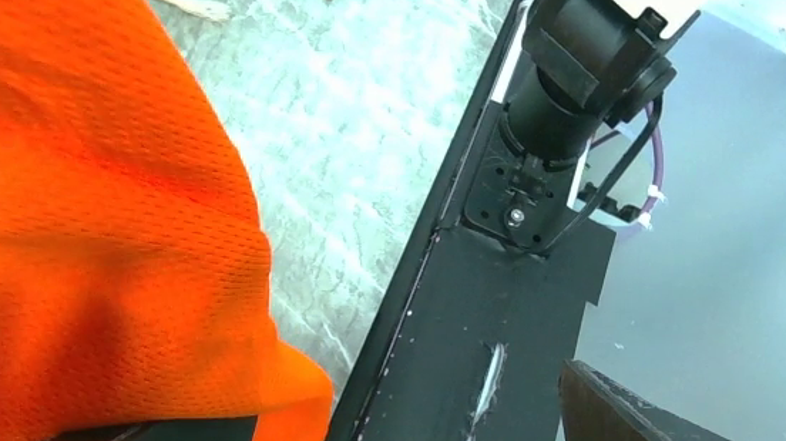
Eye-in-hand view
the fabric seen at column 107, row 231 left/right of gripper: left
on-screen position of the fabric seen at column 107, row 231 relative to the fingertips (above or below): above
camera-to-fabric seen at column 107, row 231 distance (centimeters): 8.3
